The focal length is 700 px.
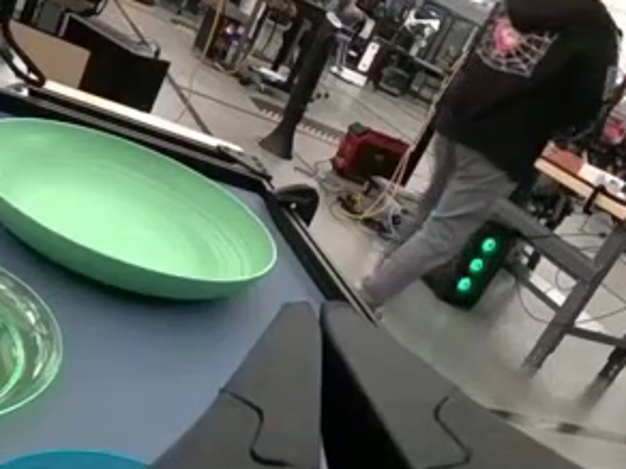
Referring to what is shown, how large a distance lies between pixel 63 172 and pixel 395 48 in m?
4.582

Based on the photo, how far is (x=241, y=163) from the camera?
849 millimetres

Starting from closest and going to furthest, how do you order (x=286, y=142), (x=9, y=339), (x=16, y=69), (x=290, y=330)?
(x=290, y=330)
(x=9, y=339)
(x=16, y=69)
(x=286, y=142)

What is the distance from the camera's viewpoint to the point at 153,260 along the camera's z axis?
0.531m

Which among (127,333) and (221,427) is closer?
(221,427)

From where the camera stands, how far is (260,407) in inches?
2.77

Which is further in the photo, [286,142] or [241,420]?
[286,142]

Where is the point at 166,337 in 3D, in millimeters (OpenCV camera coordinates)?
(-95, 66, 440)

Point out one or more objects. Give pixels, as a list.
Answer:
- person (517, 84)

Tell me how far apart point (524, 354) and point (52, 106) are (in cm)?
308.4

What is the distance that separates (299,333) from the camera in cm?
9.2

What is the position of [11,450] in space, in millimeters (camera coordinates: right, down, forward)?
(-132, 95, 293)

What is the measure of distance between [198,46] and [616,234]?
324.0 centimetres

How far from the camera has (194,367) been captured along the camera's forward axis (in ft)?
1.395

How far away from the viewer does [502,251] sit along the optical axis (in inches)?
144.95

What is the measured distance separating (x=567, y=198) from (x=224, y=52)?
269.5cm

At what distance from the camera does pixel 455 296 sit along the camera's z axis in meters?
3.742

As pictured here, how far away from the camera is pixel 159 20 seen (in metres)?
4.993
